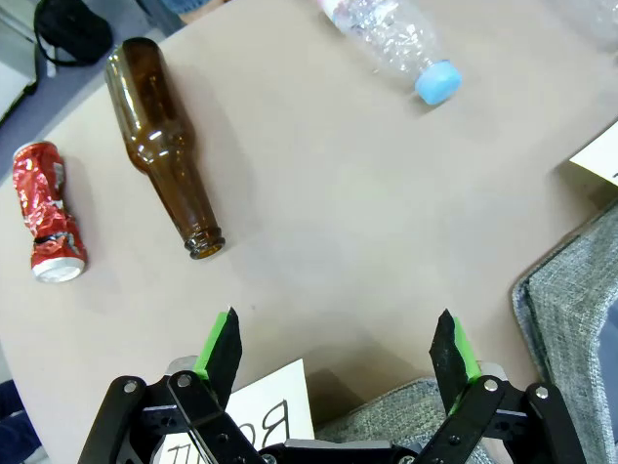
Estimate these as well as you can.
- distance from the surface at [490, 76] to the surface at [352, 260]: 17.9 cm
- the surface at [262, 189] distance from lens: 22.7 cm
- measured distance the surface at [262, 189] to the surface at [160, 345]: 12.5 cm
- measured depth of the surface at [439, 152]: 22.5 cm
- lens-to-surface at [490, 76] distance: 23.2 cm
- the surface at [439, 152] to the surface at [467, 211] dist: 4.3 cm
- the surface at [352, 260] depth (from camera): 21.9 cm
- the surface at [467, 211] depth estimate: 22.2 cm
